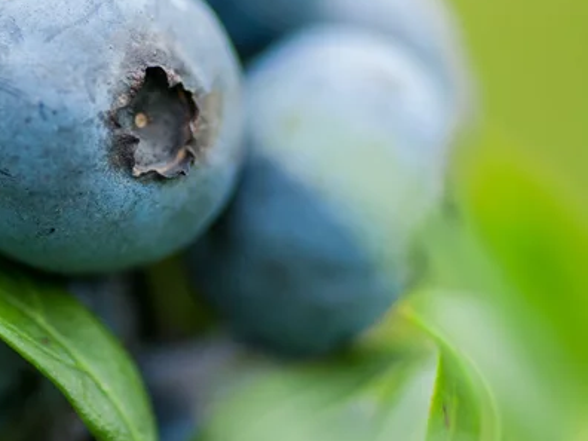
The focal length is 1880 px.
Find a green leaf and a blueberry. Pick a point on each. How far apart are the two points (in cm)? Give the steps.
Green leaf: pixel (31, 337), depth ≈ 8.1 cm
Blueberry: pixel (328, 190), depth ≈ 9.5 cm
Gap across the image ≈ 1.5 cm
Depth gap = 9.5 − 8.1 = 1.4 cm
Total distance = √(gap across the image² + depth gap²) = √(1.5² + 1.4²) = 2.1 cm
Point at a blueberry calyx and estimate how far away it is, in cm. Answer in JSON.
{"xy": [156, 126], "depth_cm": 8.5}
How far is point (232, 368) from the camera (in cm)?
10.0
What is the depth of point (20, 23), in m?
0.082
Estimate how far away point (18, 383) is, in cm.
9.1
